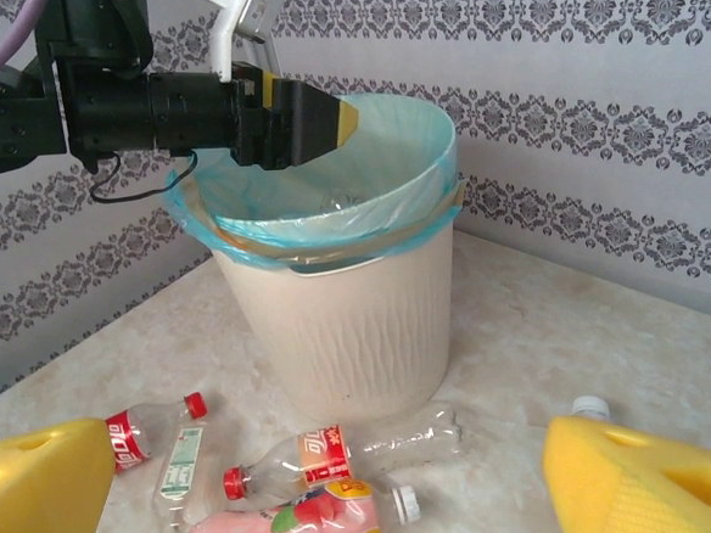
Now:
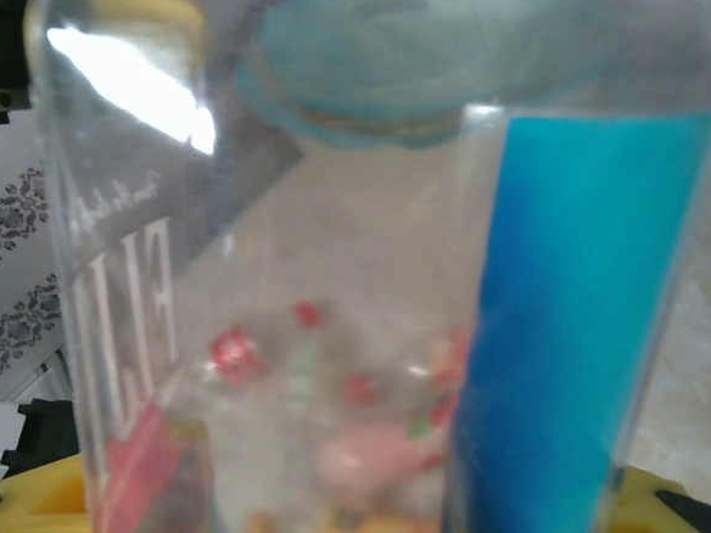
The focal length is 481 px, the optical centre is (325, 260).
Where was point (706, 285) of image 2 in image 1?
[529, 407]
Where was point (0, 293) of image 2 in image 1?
out of view
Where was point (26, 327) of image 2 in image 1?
out of view
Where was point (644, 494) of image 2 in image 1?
on the gripper
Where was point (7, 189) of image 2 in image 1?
out of view
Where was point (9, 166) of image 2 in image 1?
out of view
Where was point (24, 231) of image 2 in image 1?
out of view
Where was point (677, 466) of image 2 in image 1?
out of view
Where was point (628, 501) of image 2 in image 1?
on the gripper
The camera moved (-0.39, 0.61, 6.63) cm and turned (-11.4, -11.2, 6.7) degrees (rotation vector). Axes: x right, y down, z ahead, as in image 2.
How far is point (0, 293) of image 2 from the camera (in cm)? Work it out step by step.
Match in image 1: out of view, so can't triangulate
Depth by eye ≈ 68.0 cm
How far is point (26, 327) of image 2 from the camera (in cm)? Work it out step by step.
Match in image 1: out of view, so can't triangulate
Depth by eye ≈ 72.1 cm
